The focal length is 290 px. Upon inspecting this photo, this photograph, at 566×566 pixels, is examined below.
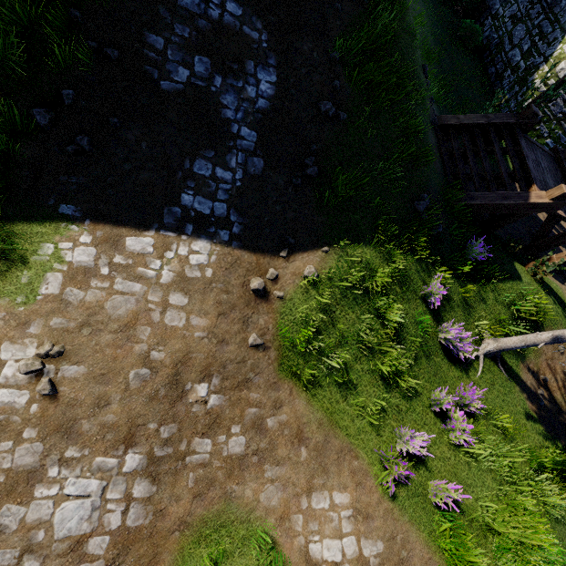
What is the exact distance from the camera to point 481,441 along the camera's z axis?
21.3 ft

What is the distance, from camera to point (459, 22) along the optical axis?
18546 millimetres

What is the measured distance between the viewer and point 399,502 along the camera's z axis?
523cm

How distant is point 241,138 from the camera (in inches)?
225

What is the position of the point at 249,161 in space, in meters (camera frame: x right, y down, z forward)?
(-0.66, -2.39, 5.77)

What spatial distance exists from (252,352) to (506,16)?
25580mm

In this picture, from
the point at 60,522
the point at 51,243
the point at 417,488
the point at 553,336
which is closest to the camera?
the point at 60,522

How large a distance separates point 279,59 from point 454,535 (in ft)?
31.4

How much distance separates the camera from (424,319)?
22.5ft

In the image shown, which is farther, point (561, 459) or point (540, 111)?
point (540, 111)

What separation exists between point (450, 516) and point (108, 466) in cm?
586

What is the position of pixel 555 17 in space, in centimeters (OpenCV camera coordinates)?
(1422, -1383, 1508)

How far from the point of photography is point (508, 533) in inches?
217

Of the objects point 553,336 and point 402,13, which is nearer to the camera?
point 553,336

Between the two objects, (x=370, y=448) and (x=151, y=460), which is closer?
(x=151, y=460)

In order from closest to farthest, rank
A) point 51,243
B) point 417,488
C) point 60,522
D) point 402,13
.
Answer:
point 60,522, point 51,243, point 417,488, point 402,13

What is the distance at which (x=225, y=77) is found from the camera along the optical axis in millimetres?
5618

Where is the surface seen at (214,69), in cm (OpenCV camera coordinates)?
(-129, -404, 555)

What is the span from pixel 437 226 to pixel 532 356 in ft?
17.1

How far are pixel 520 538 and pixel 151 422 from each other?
6866 mm

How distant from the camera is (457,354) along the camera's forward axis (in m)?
7.34

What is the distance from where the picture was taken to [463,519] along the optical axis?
5566 millimetres

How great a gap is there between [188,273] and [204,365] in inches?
63.0
